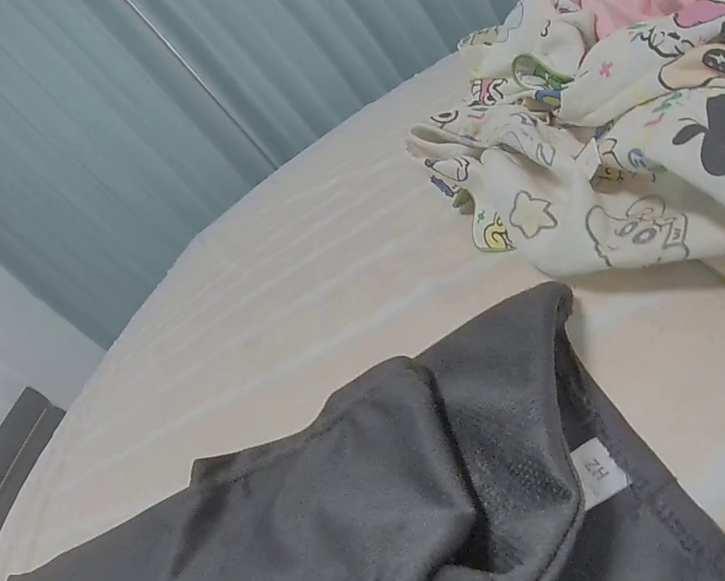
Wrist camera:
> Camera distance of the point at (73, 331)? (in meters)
~2.15 m
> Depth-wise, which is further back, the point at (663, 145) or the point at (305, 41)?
the point at (305, 41)
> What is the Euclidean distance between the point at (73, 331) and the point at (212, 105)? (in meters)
~1.61 m
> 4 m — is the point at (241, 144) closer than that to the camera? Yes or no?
yes
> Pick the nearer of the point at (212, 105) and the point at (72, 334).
the point at (212, 105)
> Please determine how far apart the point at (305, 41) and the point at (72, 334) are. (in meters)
~2.02 m
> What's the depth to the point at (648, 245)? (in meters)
~0.12 m
